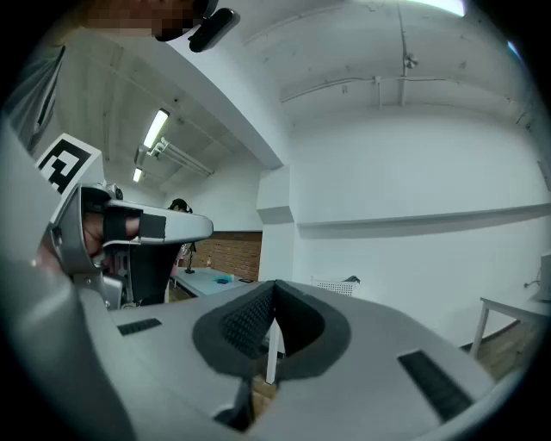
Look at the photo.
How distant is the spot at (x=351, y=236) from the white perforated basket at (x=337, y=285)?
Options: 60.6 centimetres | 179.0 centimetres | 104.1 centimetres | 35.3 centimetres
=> 60.6 centimetres
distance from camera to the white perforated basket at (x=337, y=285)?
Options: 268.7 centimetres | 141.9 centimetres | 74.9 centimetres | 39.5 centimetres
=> 74.9 centimetres
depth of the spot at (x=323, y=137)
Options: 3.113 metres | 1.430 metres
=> 1.430 metres
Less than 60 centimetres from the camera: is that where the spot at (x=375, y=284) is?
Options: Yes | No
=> No
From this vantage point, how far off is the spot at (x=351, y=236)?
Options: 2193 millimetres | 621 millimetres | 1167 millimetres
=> 1167 millimetres
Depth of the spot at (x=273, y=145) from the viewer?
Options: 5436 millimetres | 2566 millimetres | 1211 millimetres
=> 1211 millimetres
